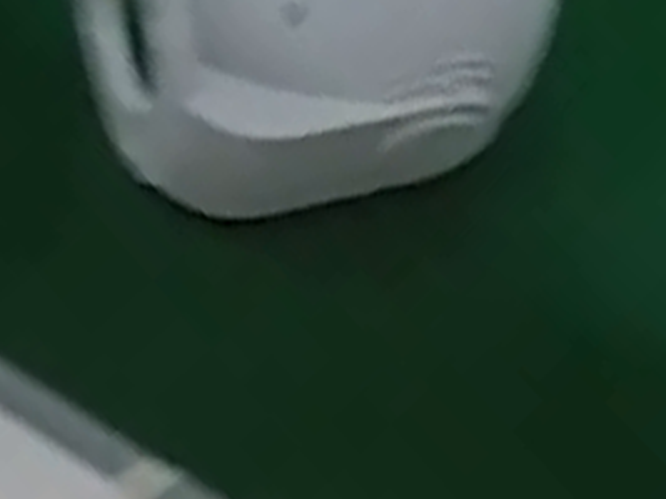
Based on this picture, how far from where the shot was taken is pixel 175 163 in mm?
439

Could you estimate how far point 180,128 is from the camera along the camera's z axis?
17.05 inches

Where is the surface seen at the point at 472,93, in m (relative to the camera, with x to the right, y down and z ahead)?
(0.037, -0.041, 0.450)

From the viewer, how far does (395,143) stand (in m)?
0.447

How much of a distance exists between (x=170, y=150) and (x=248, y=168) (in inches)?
0.86

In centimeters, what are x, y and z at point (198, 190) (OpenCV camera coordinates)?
(-3.5, -1.5, 44.0)

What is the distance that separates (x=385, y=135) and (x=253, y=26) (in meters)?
0.046

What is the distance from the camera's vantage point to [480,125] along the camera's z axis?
0.457 meters

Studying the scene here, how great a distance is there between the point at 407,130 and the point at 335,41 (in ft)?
0.107

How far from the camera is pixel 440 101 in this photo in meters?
0.444

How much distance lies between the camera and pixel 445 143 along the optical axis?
456 millimetres

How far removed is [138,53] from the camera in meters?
0.452

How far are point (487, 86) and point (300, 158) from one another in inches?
2.19

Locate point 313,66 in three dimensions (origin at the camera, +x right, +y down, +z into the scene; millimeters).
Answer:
(-5, -46, 430)

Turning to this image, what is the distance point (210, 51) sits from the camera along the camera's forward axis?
42.4 cm

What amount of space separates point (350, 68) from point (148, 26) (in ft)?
0.173

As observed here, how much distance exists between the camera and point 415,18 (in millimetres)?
435

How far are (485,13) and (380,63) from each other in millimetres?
31
